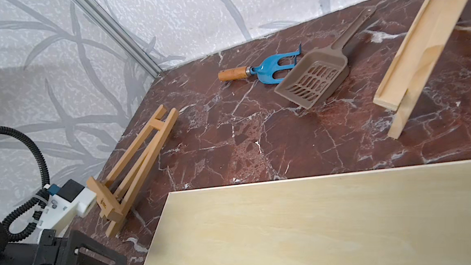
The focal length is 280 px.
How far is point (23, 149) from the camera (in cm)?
67.7
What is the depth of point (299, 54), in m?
0.52
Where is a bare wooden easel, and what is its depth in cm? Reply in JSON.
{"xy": [114, 202], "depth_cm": 55.6}
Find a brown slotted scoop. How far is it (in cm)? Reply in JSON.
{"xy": [319, 71], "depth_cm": 45.4}
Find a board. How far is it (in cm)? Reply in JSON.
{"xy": [265, 259], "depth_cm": 33.0}
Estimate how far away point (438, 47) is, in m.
0.22
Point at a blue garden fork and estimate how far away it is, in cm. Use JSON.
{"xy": [270, 66], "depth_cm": 53.9}
